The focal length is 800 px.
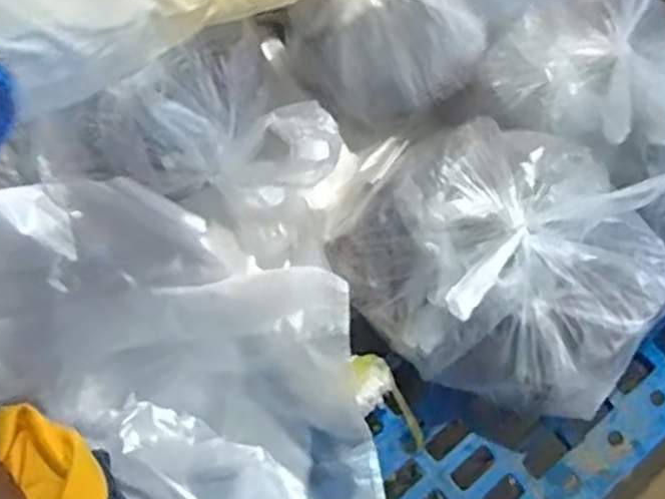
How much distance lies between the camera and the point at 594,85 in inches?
22.30

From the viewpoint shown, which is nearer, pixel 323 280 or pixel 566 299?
pixel 566 299

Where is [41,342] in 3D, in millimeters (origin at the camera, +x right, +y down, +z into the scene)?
(-214, 68, 593)

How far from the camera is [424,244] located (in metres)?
0.533

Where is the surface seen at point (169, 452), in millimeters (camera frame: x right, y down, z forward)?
(-114, 143, 561)

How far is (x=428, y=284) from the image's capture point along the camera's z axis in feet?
1.758

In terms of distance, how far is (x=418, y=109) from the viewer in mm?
599

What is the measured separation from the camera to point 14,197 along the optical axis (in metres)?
0.574

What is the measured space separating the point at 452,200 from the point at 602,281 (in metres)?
0.110

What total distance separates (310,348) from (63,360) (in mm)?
185

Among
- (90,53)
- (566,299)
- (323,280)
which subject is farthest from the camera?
(323,280)

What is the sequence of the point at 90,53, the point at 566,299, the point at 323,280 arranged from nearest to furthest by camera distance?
the point at 90,53, the point at 566,299, the point at 323,280

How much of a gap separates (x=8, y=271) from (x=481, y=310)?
0.342 metres

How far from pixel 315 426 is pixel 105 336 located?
16.4 cm

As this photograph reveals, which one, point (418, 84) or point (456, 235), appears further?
point (418, 84)

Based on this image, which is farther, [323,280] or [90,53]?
[323,280]

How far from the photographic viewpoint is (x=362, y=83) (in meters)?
0.592

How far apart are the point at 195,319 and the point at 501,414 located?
0.236m

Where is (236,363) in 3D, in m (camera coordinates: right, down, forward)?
(-0.067, 0.080, 0.558)

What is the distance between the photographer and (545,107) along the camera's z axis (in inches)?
22.59

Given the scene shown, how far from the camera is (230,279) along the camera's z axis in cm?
58.2

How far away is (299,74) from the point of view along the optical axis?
0.612 metres

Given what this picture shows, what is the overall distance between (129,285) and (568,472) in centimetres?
35.1
